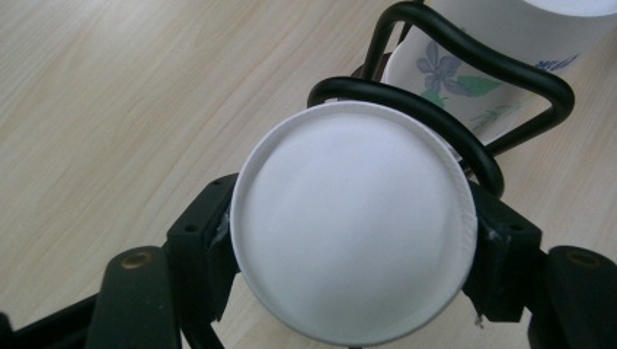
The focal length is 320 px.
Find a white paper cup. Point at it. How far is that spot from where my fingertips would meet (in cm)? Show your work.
Where the fingertips would meet: pixel (335, 195), depth ≈ 11.4 cm
White paper cup: pixel (354, 226), depth ≈ 7.2 cm
Ahead = object depth - fingertip depth = 7.2 - 11.4 = -4.2 cm
Right of the fingertips ≈ 0.1 cm
Down from the fingertips ≈ 0.4 cm
Total distance = √(ahead² + right² + down²) = √((-4.2)² + 0.1² + 0.4²) = 4.2 cm
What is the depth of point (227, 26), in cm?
24.8
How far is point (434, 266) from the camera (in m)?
0.071
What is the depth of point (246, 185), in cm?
7.8
